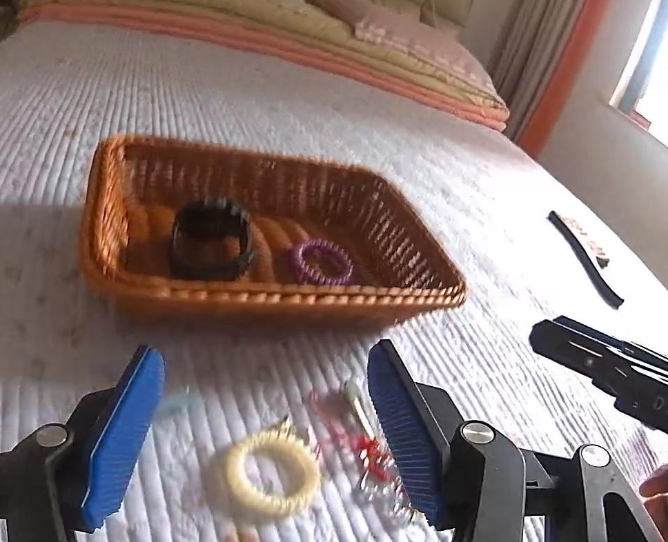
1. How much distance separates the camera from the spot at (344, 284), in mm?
346 mm.
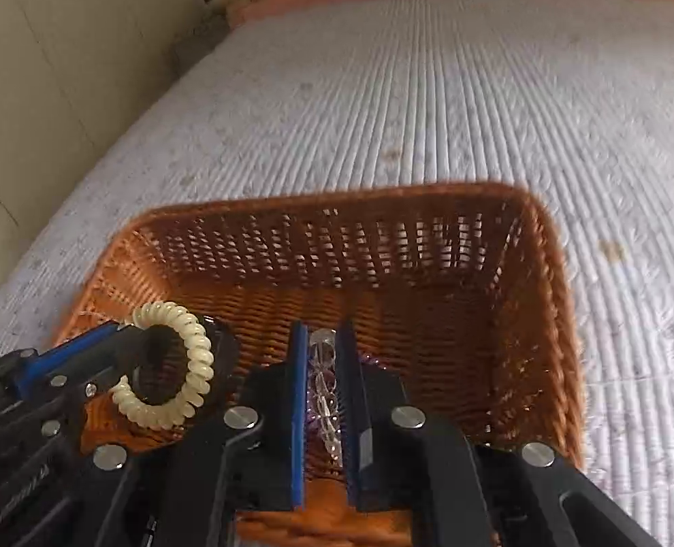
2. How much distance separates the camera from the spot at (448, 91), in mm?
436 mm.
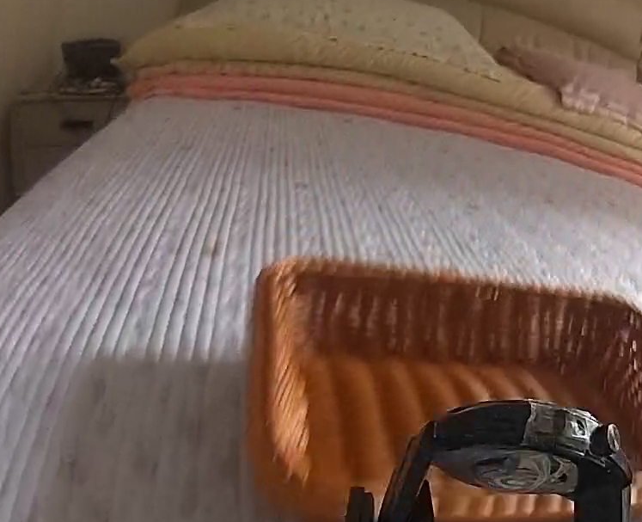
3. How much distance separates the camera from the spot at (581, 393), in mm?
337 mm.
